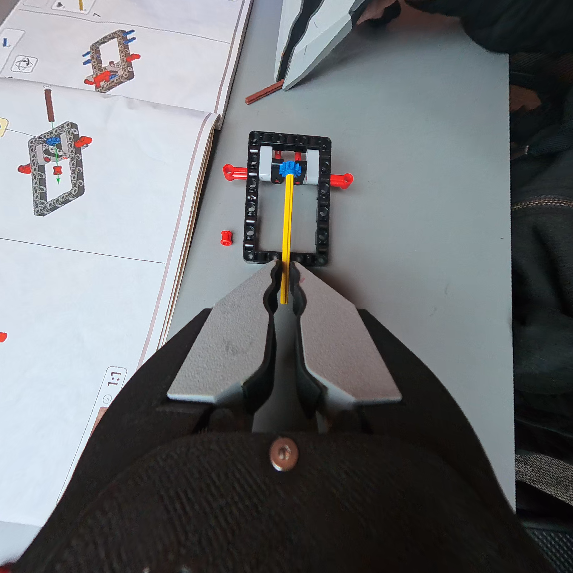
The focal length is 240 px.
Pixel x=275, y=99 lies at roughly 20.7 centimeters from the camera.
In camera coordinates, pixel x=68, y=312 has a depth of 14.3 centimeters.
Pixel x=169, y=155 lies at roughly 17.1 centimeters from the camera.
The depth of pixel x=241, y=378 is 6.9 centimeters.
From where the picture was taken, pixel x=255, y=187 is about 16.0 centimeters away.
The z-distance from the camera to pixel x=50, y=400 is 13.0 centimeters.
The estimated depth of pixel x=89, y=271 from the camera is 15.1 centimeters.
